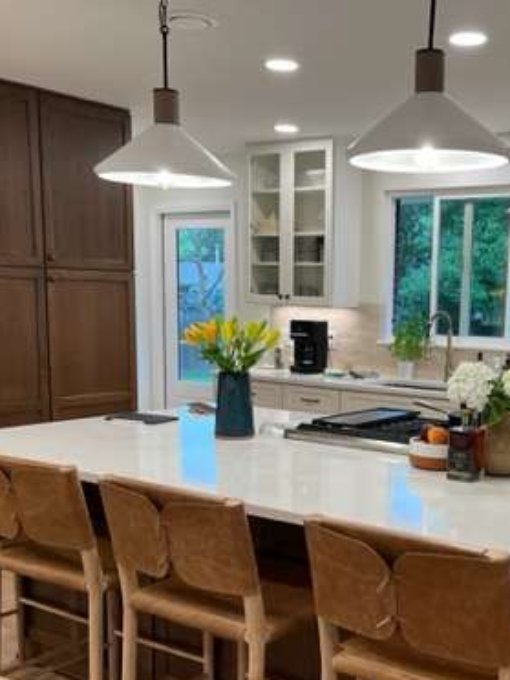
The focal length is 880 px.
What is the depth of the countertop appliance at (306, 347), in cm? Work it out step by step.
Edges: (309, 319), (309, 374)
True size ≈ 37.2 cm
Size in pixels = 374 - 319 = 55 px
Depth = focal length * true size / size in pixels = 880 * 37.2 / 55 = 595.2 cm
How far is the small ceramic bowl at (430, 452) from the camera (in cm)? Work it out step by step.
Edges: (407, 454), (448, 454)
True size ≈ 12.4 cm
Size in pixels = 448 - 407 = 41 px
Depth = focal length * true size / size in pixels = 880 * 12.4 / 41 = 266.1 cm
